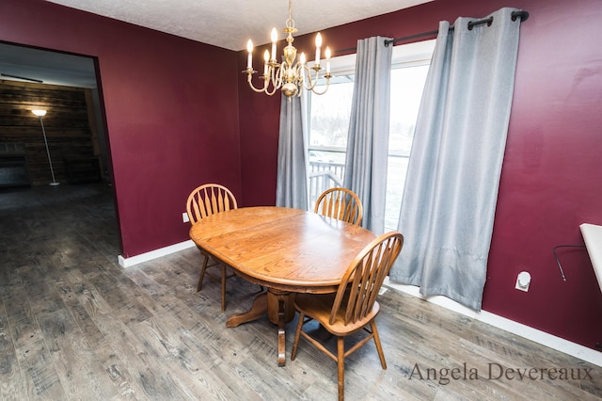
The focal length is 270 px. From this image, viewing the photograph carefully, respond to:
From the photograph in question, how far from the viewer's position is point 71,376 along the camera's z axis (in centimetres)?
156

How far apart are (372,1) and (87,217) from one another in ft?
15.9

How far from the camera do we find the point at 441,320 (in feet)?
6.90

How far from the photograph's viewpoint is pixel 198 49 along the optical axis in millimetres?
3074

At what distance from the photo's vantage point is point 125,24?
2531 millimetres

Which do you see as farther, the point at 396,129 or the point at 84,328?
the point at 396,129

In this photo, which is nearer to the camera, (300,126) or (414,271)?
(414,271)

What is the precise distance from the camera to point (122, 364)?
1.65 m

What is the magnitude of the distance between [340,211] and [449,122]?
3.42ft

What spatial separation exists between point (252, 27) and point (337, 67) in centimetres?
88

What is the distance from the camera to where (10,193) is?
19.3 ft

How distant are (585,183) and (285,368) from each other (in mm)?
2122

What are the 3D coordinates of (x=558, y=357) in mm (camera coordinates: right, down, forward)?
(1662, 1012, 1771)

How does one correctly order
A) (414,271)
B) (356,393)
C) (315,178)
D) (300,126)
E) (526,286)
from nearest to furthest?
(356,393), (526,286), (414,271), (300,126), (315,178)

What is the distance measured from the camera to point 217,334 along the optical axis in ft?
6.29

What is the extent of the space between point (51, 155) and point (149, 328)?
284 inches

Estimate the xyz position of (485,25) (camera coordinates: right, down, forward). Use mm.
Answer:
(1216, -1148, 1804)

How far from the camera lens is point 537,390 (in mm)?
1535

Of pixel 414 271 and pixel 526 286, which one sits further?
pixel 414 271

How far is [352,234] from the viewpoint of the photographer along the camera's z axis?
182cm

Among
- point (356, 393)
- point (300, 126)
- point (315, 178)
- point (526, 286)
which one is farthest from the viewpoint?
point (315, 178)

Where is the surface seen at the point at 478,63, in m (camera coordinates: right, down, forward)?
(1.20, -0.93, 1.86)

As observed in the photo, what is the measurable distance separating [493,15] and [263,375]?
2639 millimetres
